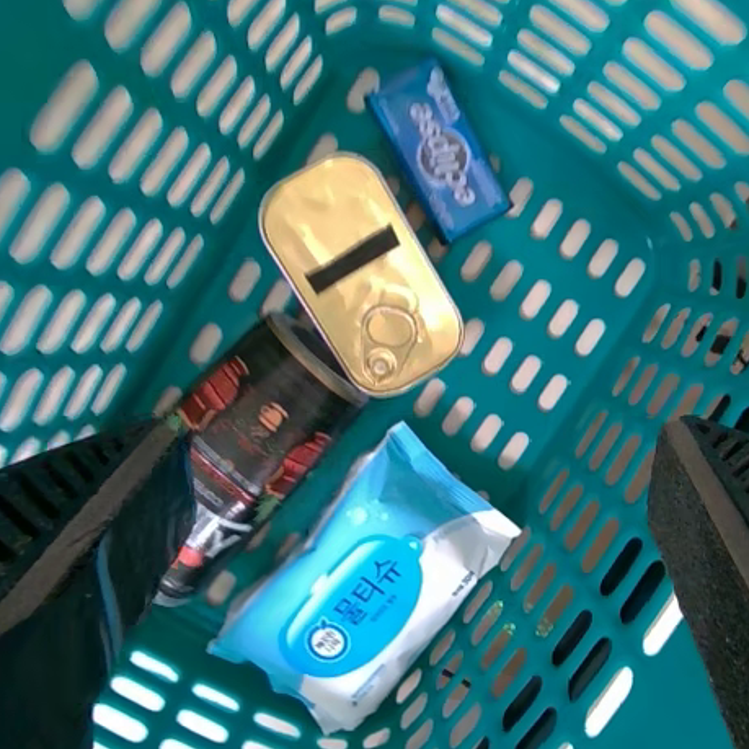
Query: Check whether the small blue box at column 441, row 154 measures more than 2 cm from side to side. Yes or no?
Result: yes
